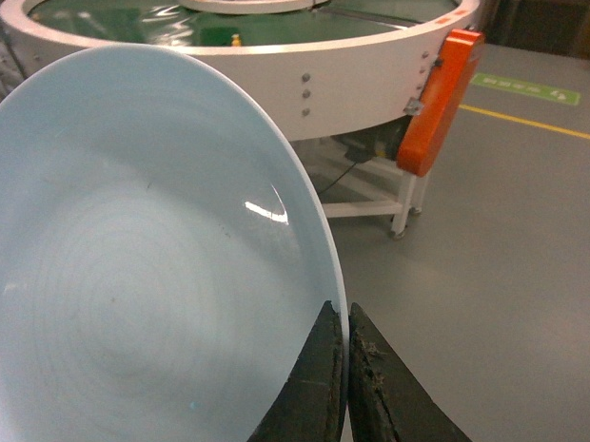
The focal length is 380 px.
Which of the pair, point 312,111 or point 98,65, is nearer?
point 98,65

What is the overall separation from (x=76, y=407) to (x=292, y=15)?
4.830ft

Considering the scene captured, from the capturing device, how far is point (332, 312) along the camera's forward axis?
8.8 centimetres

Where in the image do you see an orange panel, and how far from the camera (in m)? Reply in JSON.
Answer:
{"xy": [440, 86], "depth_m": 1.142}

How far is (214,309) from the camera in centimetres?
12.5

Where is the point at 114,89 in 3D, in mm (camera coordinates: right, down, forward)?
(-63, -46, 135)

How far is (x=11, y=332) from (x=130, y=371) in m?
0.05

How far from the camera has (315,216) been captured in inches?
3.50

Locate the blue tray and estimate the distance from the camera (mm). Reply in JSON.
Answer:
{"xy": [137, 266], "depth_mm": 138}

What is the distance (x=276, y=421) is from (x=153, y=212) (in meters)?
0.10

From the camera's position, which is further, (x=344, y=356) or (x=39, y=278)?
(x=39, y=278)

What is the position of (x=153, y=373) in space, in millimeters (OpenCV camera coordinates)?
(-49, 53, 132)

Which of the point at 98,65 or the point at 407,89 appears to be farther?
the point at 407,89

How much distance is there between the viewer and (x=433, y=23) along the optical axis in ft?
3.67

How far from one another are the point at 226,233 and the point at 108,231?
50 mm

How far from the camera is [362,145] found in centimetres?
134.1

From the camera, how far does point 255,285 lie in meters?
0.12

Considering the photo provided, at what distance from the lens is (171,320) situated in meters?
0.13

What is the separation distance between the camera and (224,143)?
124 millimetres
